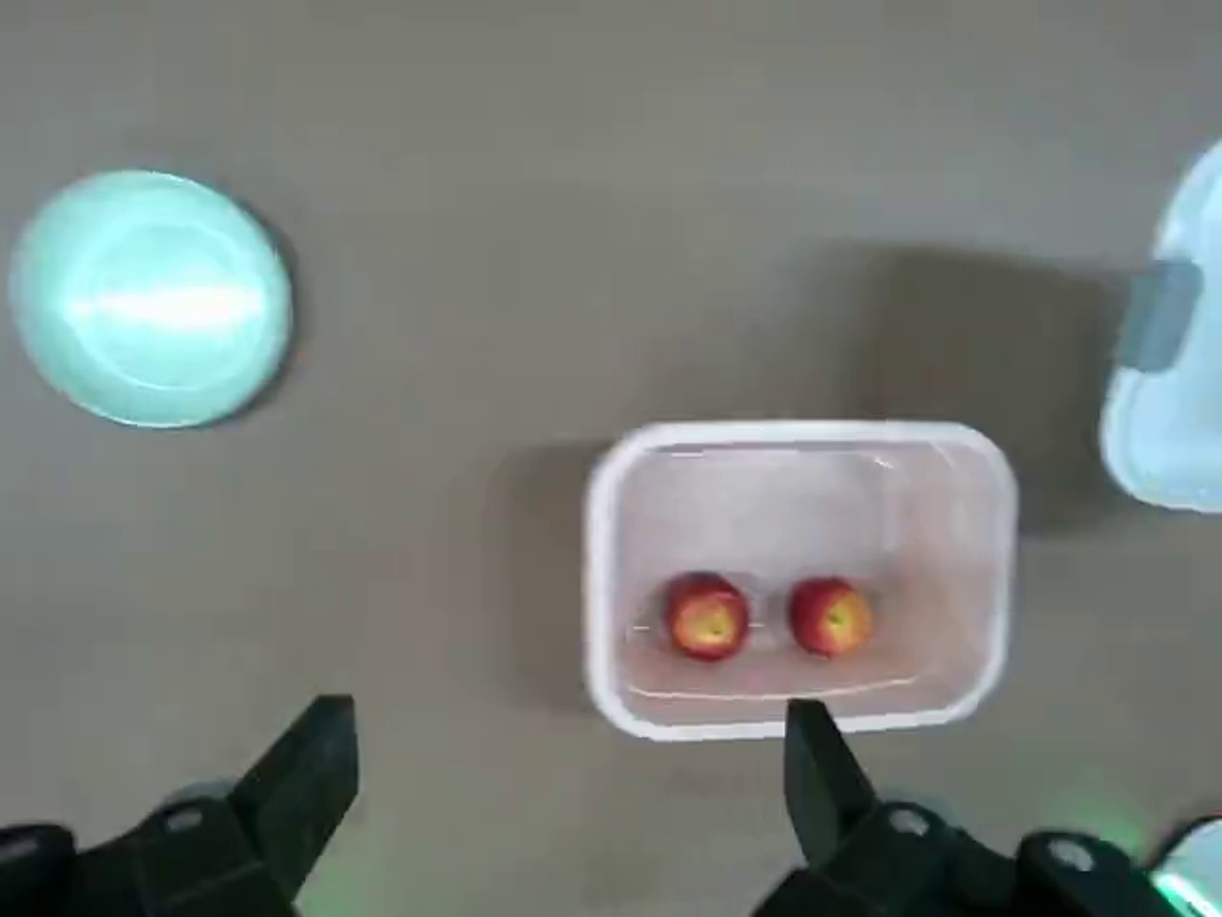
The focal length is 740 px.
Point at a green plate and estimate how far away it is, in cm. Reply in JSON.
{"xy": [149, 297], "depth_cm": 59.2}
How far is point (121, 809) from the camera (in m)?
0.636
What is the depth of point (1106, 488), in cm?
73.0
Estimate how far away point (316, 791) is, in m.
0.124
